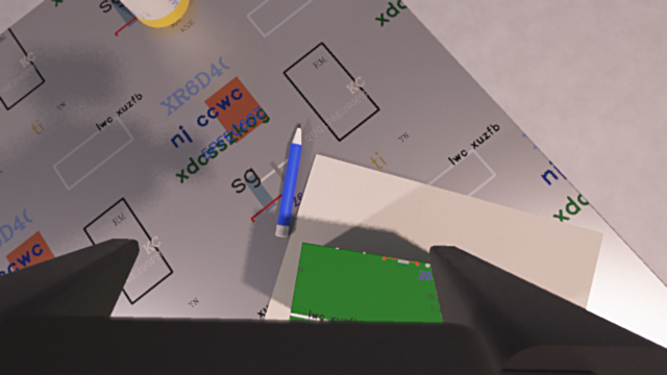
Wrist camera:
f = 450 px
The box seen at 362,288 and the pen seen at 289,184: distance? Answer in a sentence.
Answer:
It comes to 142 mm.
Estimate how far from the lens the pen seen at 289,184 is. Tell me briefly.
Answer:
Close to 405 mm.
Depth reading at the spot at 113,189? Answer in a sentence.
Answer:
I'd estimate 435 mm.
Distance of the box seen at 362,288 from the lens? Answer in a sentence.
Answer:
I'd estimate 297 mm.
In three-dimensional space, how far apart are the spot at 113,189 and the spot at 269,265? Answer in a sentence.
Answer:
I get 173 mm.
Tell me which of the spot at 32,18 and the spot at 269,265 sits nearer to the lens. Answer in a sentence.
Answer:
The spot at 269,265 is nearer the lens.
